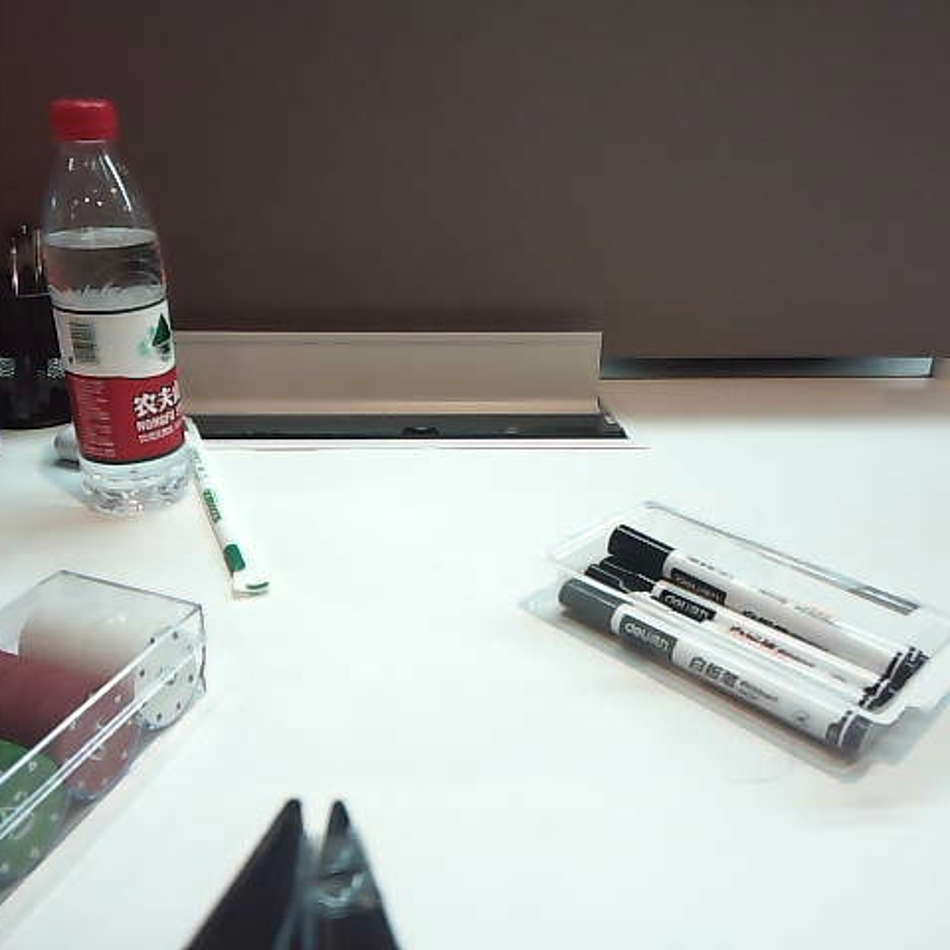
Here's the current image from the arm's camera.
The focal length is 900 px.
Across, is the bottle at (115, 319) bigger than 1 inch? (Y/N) Y
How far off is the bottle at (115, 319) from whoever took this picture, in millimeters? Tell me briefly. The distance from the camera to the bottle at (115, 319) is 482 millimeters.
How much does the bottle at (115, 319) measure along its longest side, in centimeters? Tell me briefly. At its longest, the bottle at (115, 319) measures roughly 22.4 centimeters.
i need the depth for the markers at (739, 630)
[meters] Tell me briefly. From the lens, the markers at (739, 630) is about 0.397 meters away.
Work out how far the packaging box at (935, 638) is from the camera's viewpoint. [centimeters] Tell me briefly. In this image, the depth of the packaging box at (935, 638) is roughly 37.9 centimeters.
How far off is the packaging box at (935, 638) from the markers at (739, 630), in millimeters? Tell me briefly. distance from the markers at (739, 630) to the packaging box at (935, 638) is roughly 77 millimeters
